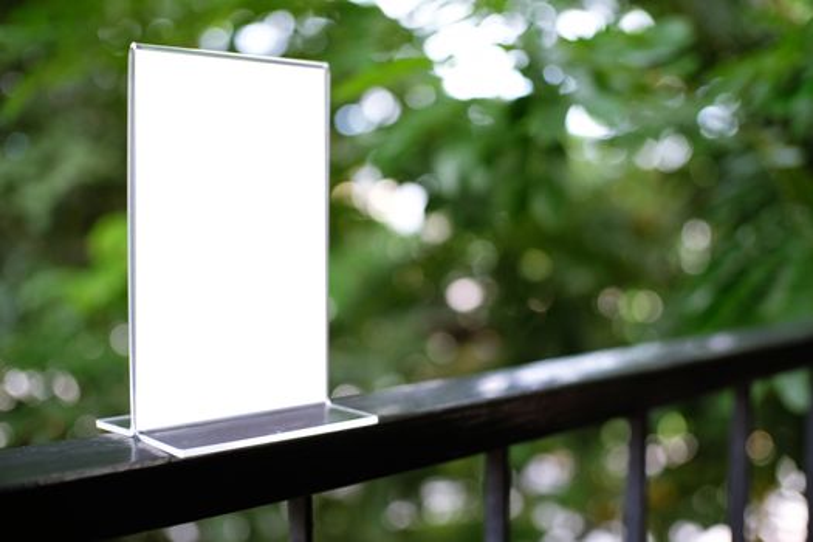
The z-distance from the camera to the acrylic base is 56cm.
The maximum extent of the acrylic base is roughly 12cm.
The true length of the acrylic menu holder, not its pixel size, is 17cm.
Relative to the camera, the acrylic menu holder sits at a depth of 57cm.
